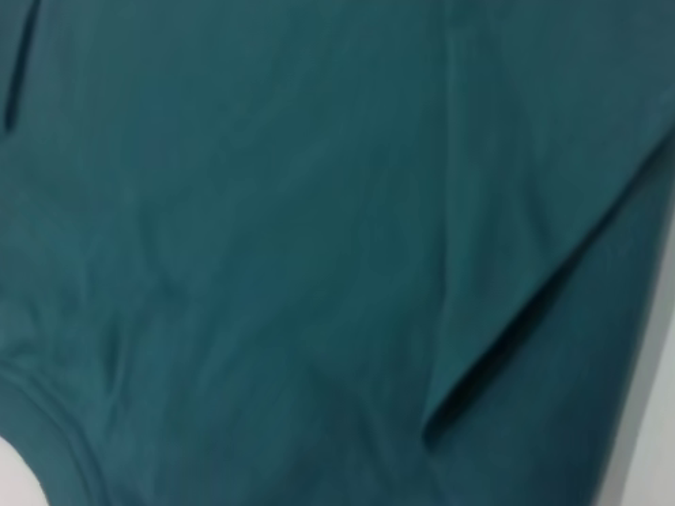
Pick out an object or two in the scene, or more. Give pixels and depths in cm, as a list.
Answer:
- collar (48, 441): 33.8 cm

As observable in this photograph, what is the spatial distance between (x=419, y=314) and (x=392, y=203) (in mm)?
41

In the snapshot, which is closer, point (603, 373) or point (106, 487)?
point (603, 373)

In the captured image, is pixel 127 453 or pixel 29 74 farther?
pixel 29 74

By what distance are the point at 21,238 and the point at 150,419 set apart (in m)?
0.131

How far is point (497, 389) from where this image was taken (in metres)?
0.241

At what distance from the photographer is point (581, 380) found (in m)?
0.233

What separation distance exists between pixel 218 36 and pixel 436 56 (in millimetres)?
111

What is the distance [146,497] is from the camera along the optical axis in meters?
0.297

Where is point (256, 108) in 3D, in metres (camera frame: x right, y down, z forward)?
(-0.032, -0.057, 0.326)

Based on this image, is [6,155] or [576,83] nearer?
[576,83]

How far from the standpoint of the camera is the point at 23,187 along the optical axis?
0.396 meters

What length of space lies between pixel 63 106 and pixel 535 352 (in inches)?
10.49

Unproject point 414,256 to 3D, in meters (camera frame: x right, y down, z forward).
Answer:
(0.025, 0.001, 0.267)

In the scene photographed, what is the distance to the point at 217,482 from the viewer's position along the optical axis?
0.921 ft

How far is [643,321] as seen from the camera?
23.1cm

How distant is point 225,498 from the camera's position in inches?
10.91

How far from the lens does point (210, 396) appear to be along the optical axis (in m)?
0.292
